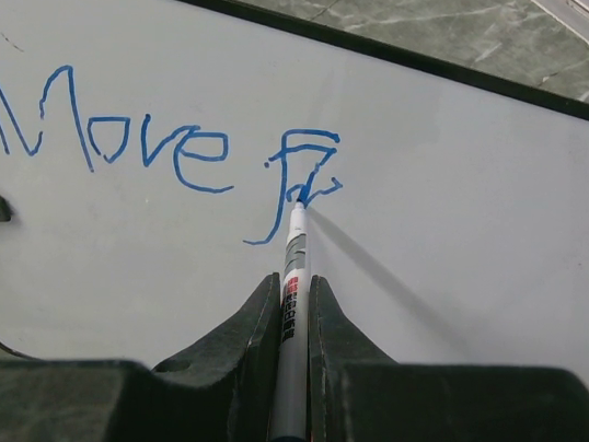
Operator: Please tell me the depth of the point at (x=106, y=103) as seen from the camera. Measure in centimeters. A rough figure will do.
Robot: About 21 centimeters.
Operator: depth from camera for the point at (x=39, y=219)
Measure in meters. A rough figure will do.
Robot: About 0.26 meters.
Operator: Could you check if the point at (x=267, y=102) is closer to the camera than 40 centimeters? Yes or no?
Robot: Yes.
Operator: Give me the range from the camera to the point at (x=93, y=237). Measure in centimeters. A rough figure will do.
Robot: About 26 centimeters.
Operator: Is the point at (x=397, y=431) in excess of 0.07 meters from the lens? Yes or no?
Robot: No.
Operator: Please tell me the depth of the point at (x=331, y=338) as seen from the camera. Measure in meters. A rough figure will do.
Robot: About 0.09 meters.
